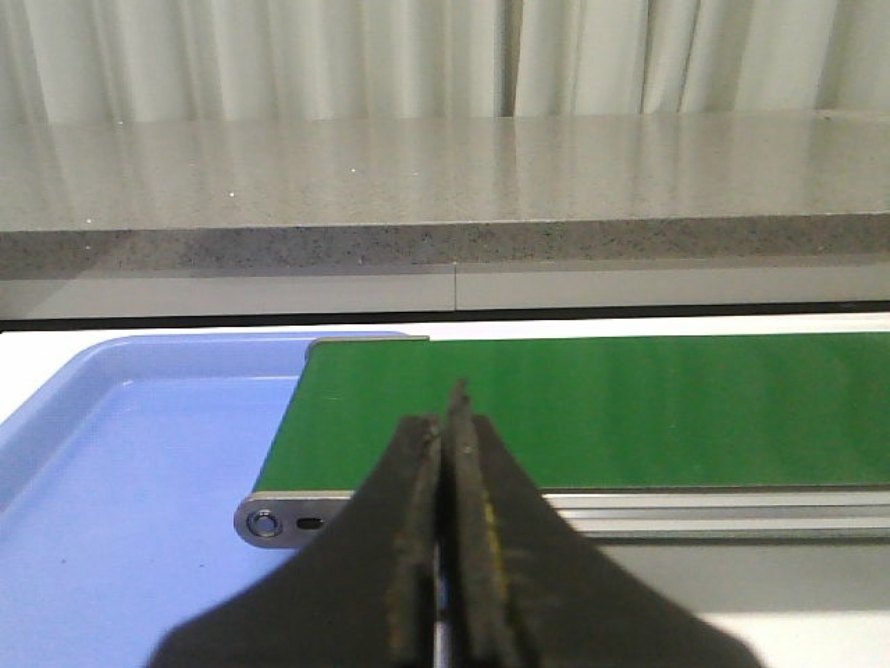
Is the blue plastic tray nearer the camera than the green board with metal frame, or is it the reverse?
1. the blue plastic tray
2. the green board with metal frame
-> 2
